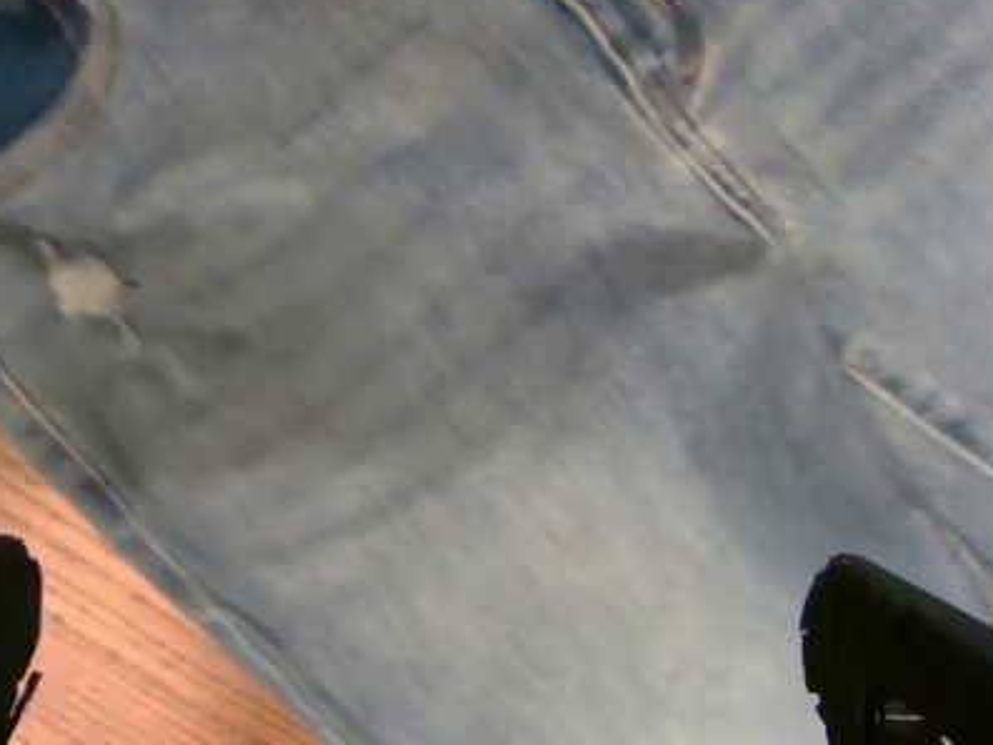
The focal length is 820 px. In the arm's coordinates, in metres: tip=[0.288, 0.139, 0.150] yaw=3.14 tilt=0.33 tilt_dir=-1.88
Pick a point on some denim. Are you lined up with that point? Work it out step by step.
Denim: at (451, 421)
Where the gripper would land: (370, 334)
Error right in the picture ≈ 0.025 m
Error up in the picture ≈ -0.028 m
Picture right, in the arm's axes = (cos(yaw), sin(yaw)) = (cos(3.14), sin(3.14)) = (-1.000, 0.002)
Picture up, in the arm's axes = (-sin(yaw), cos(yaw)) = (-0.002, -1.000)
Move = error right · picture right + error up · picture up = 0.025 · (-1.000, 0.002) + (-0.028) · (-0.002, -1.000) = (-0.025, 0.028) m
Goal = tip + move = (0.288, 0.139) + (-0.025, 0.028) = (0.263, 0.167) m
Length of the move = √((-0.025)² + 0.028²) = 0.038 m
Lined up (within 0.02 m)? 0.038 ≥ 0.02, so no
